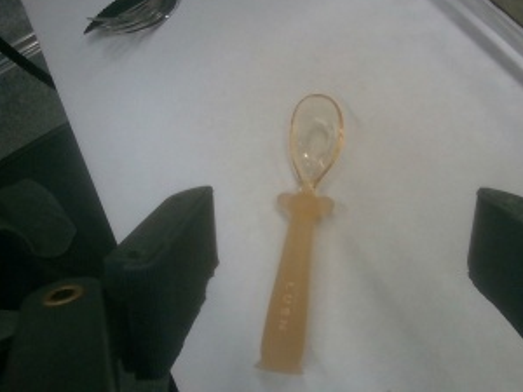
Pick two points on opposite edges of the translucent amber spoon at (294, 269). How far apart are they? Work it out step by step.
True span: about 13.7 cm
Edge pixels: (279, 369), (323, 96)
Apparent span = sqrt((323 - 279)^2 + (369 - 96)^2) = 277 px
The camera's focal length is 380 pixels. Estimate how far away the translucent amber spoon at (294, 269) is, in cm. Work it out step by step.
Depth = focal length * true span / apparent span = 380 * 13.7 / 277 = 18.8 cm
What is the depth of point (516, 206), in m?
0.086
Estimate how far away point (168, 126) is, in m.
0.217
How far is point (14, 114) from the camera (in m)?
1.051
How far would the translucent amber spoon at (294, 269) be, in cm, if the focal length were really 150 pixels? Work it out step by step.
Depth = focal length * true span / apparent span = 150 * 13.7 / 277 = 7.4 cm
